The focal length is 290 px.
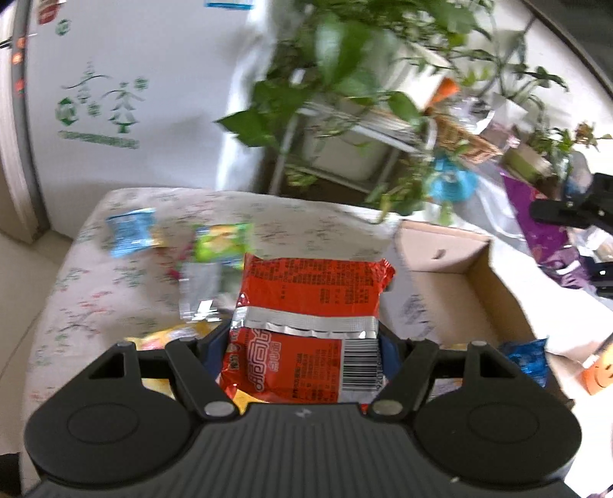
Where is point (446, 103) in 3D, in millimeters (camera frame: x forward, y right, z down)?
(454, 284, -304)

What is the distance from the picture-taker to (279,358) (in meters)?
0.113

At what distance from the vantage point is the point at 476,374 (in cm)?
6.8

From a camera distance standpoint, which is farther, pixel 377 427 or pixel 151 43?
pixel 151 43

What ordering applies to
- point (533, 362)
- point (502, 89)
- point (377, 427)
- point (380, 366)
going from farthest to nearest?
point (502, 89) → point (533, 362) → point (380, 366) → point (377, 427)

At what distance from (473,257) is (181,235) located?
41.6 centimetres

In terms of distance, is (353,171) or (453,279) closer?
(453,279)

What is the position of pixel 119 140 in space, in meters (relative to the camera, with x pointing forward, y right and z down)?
(0.361, -0.295, -0.187)

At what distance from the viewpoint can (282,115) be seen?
32.7 cm

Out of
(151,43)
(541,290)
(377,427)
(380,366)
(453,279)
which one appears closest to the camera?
(377,427)

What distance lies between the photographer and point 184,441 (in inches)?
1.80

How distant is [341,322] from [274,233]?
274mm

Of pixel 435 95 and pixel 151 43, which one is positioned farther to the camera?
pixel 435 95

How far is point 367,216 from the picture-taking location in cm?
48.3

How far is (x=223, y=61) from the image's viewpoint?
279mm

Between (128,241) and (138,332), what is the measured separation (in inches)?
4.23

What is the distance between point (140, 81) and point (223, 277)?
0.311 metres

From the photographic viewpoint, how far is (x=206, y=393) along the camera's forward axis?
64mm

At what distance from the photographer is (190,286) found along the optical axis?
0.249 m

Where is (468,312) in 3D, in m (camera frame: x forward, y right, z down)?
(0.348, 0.233, 0.078)

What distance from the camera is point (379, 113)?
0.372 meters

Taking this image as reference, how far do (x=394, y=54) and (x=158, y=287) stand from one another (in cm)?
37.7

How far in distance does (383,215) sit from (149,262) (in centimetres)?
33.4
